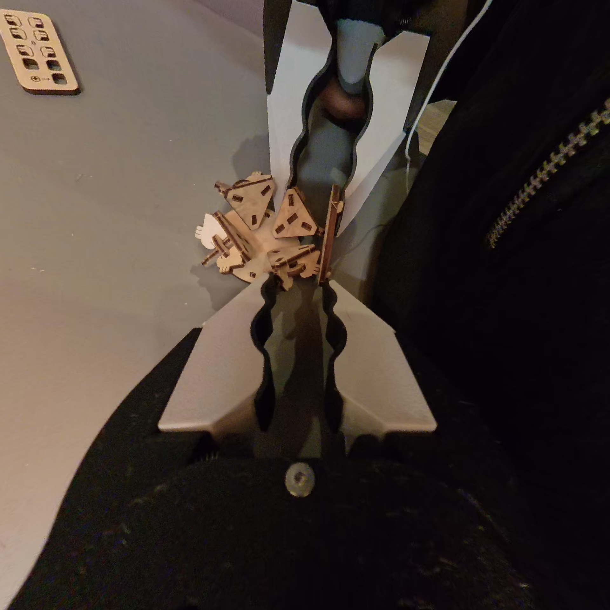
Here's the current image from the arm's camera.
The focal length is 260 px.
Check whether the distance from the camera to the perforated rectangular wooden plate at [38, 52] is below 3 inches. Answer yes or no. no
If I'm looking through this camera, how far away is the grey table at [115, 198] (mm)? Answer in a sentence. The grey table at [115, 198] appears at a camera distance of 139 millimetres.
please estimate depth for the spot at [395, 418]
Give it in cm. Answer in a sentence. The distance between the lens and the spot at [395, 418] is 6.6 centimetres.
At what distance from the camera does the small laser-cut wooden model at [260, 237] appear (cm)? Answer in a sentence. The small laser-cut wooden model at [260, 237] is at a depth of 15.2 centimetres.
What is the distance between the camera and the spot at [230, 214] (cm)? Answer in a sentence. From the lens, the spot at [230, 214] is about 14.9 centimetres away.
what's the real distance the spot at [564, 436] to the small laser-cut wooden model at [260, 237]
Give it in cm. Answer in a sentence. The spot at [564, 436] and the small laser-cut wooden model at [260, 237] are 15.4 centimetres apart.
